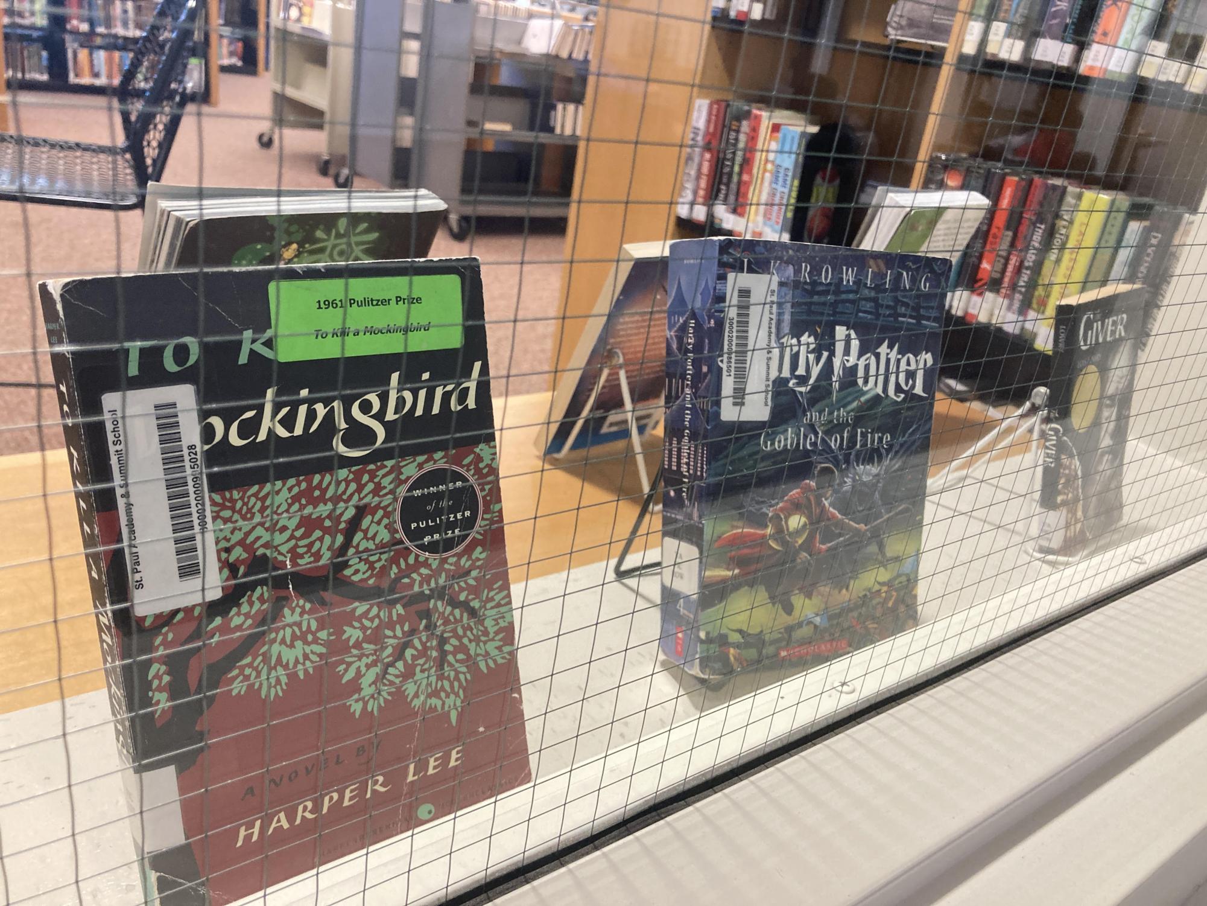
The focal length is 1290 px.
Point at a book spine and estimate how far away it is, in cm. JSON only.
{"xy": [90, 534], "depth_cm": 41.7}
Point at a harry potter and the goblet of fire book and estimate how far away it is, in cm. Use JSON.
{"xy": [795, 448], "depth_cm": 55.7}
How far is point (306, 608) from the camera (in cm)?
43.2
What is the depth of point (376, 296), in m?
0.412
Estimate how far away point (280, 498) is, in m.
0.417
